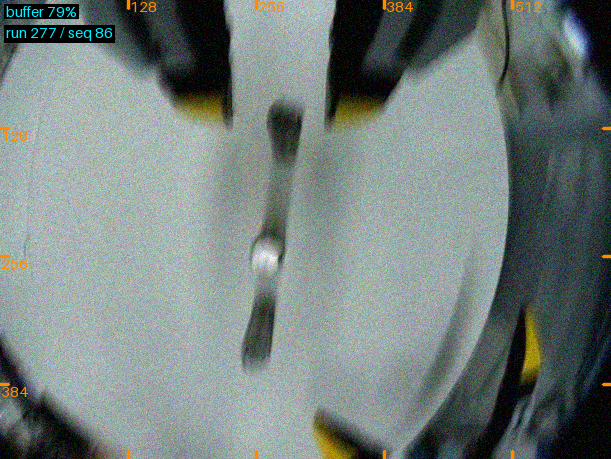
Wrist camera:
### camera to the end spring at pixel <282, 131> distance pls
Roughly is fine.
The depth is 10 cm.

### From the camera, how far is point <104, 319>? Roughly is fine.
Approximately 14 cm.

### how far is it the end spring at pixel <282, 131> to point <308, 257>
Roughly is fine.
~9 cm

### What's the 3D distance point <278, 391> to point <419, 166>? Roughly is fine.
Approximately 22 cm.

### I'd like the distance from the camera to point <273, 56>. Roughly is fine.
Depth: 13 cm.

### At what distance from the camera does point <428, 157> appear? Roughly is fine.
About 15 cm.

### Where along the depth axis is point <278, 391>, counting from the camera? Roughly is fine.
Roughly 16 cm from the viewpoint.

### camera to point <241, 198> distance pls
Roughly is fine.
Looks like 14 cm.

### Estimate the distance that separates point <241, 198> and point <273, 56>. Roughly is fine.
Best guess: 11 cm.

